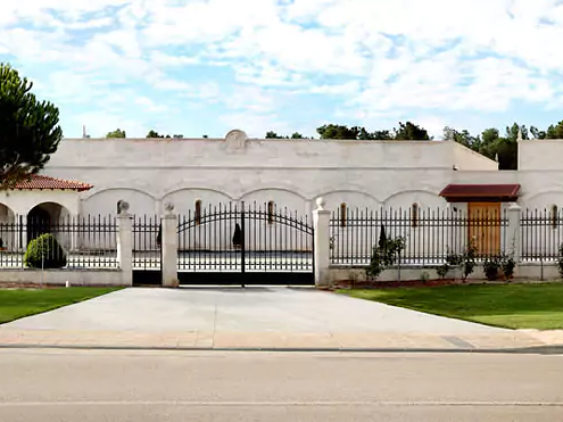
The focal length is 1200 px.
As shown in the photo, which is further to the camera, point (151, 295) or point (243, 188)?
point (243, 188)

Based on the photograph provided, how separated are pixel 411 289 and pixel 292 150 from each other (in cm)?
2000

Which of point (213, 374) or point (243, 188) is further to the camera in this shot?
point (243, 188)

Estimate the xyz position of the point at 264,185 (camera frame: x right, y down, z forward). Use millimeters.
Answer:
(-643, -931, 44634)

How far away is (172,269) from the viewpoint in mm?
25490

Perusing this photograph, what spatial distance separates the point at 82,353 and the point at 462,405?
6088 millimetres

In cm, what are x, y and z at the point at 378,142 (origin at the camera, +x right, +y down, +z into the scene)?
(358, -254, 4477)

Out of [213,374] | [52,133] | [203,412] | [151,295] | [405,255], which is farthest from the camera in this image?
[405,255]

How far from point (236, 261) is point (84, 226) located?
711cm

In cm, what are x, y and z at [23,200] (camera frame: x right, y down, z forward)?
(-916, -36, 4223)

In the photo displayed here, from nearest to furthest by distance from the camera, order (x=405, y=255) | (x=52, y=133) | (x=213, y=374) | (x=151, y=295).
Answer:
(x=213, y=374) → (x=151, y=295) → (x=52, y=133) → (x=405, y=255)

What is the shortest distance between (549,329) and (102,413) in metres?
9.42

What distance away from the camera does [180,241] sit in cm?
4314

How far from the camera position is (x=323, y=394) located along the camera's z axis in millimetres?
10883

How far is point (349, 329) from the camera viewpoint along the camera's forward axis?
17.8 m

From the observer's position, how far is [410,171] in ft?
146

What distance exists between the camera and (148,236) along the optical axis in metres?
37.6

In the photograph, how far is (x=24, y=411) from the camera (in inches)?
382

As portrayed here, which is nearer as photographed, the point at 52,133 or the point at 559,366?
the point at 559,366

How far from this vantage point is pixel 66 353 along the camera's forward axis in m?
14.7

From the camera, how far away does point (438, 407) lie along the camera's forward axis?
10.1 metres

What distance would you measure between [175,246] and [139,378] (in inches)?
541

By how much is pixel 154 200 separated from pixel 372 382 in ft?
110
